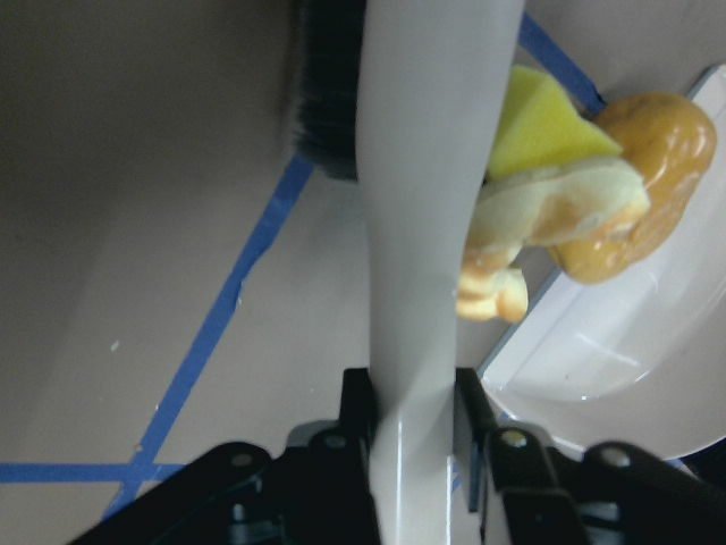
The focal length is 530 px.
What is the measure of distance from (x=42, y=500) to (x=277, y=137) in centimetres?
17.1

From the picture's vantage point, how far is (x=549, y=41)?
216 mm

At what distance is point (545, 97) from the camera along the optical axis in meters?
0.20

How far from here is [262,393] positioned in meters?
0.24

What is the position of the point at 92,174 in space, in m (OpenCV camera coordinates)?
(-0.083, -0.029, 0.158)

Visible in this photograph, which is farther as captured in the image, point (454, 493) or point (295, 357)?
point (295, 357)

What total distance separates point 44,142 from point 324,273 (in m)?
0.11

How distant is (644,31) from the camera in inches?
9.41

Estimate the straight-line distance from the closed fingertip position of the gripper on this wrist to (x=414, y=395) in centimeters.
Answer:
2.5

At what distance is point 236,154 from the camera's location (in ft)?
0.58

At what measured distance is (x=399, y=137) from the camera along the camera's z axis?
4.83 inches

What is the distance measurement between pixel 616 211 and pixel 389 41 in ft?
0.37

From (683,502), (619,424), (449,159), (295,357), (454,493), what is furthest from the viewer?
(619,424)

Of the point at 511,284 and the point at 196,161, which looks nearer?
the point at 196,161

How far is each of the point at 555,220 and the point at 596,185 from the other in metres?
0.02

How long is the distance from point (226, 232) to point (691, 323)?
349 millimetres

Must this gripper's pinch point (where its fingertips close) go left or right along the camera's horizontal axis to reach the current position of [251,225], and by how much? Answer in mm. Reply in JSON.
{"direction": "left", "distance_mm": 55}

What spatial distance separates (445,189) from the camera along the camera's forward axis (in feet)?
0.41

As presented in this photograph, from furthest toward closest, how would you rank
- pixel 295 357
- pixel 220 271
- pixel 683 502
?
pixel 295 357 > pixel 220 271 > pixel 683 502

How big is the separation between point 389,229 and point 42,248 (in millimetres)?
110

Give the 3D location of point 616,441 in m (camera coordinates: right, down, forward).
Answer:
(0.051, 0.036, 0.111)

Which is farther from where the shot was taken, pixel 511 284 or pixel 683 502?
pixel 511 284

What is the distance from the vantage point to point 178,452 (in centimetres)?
23.3

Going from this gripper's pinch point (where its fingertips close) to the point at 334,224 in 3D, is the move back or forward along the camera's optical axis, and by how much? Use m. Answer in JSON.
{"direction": "forward", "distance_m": 0.052}

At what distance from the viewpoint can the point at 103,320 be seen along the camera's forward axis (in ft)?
0.60

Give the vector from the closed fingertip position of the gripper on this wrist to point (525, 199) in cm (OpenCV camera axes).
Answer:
(4.4, -6.5, 3.3)

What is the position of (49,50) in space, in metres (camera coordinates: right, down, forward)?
(-0.084, -0.057, 0.137)
